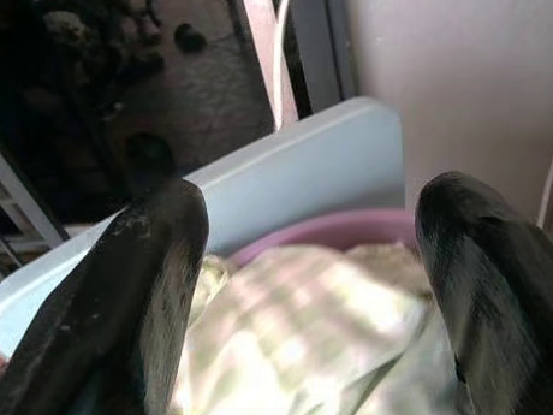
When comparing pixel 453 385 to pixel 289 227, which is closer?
pixel 453 385

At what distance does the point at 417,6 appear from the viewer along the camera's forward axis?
675 mm

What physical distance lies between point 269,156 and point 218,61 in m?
0.551

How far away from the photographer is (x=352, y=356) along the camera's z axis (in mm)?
277

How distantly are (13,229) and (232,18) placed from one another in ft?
2.420

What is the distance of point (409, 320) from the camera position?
281mm

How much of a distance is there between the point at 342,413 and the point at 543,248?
0.722 ft

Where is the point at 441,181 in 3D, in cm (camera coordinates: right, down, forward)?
(3.3, -0.5, 9.5)

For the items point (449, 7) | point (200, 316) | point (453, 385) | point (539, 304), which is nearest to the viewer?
point (539, 304)

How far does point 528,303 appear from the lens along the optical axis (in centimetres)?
6.3

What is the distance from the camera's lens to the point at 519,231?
72 mm

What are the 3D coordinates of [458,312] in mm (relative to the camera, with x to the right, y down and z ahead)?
(32, 18, 86)

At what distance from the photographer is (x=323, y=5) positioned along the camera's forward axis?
0.637 m

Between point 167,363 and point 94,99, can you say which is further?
point 94,99

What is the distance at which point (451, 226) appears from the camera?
84 millimetres

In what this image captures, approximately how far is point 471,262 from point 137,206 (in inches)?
2.17

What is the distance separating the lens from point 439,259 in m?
0.092

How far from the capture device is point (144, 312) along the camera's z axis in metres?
0.064

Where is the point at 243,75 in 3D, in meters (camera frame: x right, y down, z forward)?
(-0.062, -0.247, 0.889)

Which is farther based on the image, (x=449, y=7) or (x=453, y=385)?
(x=449, y=7)

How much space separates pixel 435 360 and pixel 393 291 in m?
0.045

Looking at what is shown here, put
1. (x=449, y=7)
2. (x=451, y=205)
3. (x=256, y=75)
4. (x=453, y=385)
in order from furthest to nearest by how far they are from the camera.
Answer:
(x=256, y=75) → (x=449, y=7) → (x=453, y=385) → (x=451, y=205)

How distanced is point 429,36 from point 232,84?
1.226 ft
